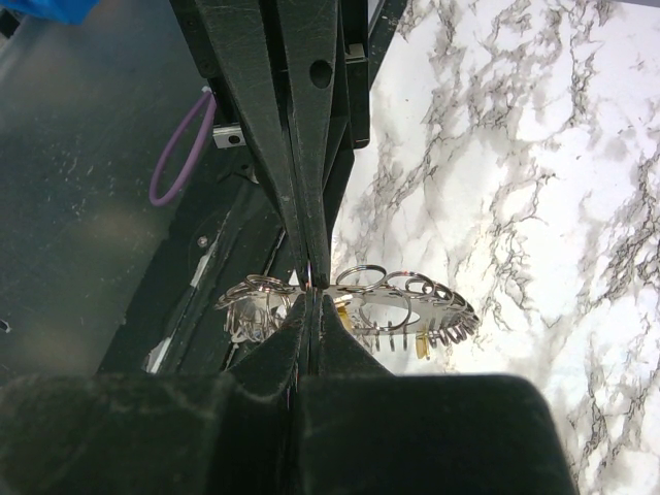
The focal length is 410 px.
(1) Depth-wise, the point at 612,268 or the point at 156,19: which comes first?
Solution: point at 612,268
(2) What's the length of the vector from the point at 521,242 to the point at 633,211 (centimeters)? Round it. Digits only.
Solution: 11
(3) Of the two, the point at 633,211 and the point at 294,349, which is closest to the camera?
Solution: point at 294,349
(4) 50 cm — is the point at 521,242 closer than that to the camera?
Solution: yes
